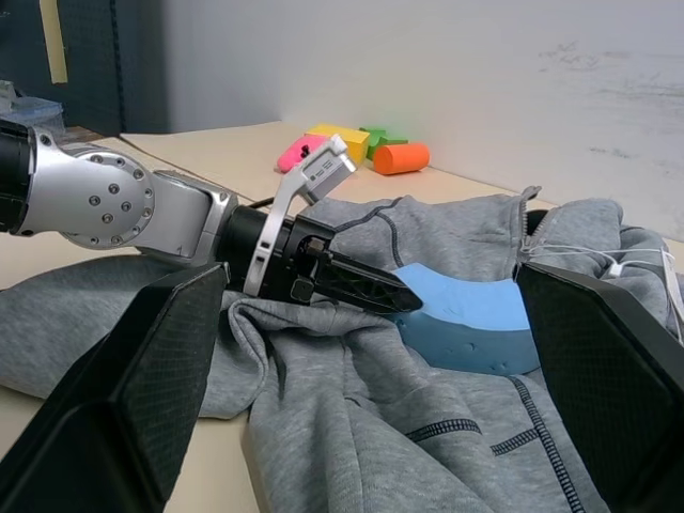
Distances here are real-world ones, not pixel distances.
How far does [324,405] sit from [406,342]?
0.291 ft

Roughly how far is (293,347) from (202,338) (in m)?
0.185

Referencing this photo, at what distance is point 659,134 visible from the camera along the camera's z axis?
1.920 ft

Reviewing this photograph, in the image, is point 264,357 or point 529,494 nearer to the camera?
point 529,494

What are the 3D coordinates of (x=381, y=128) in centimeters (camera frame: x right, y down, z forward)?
(7.9, -24.1, 80.7)

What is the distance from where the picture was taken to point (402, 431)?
0.709 feet

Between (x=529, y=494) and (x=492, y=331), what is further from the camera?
(x=492, y=331)

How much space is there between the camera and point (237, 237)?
259 millimetres

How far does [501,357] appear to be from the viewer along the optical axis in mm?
269

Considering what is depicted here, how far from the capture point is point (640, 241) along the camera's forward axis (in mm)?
382

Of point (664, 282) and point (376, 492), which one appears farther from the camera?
point (664, 282)

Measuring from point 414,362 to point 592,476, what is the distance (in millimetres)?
177

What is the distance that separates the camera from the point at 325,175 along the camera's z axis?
0.898 ft

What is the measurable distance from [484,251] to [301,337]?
201mm

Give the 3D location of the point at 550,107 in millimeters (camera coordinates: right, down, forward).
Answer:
(326, -228, 650)

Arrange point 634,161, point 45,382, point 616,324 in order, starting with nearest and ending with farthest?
point 616,324 → point 45,382 → point 634,161

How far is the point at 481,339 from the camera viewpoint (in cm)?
26.6

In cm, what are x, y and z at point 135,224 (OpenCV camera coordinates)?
(-11.4, -1.7, 23.5)

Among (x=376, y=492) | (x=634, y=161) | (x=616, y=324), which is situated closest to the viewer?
(x=616, y=324)

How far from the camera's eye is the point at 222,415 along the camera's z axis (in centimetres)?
23.0

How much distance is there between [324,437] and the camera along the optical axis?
0.189m

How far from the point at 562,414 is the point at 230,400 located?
0.189 meters

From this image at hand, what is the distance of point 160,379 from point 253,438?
0.163 metres
